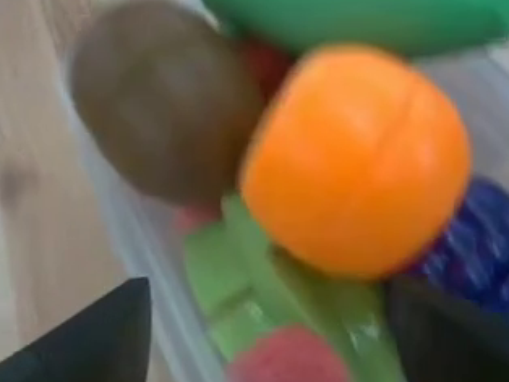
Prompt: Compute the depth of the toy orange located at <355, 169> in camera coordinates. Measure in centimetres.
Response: approximately 10.7 centimetres

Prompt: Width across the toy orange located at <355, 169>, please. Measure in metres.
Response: approximately 0.046 metres

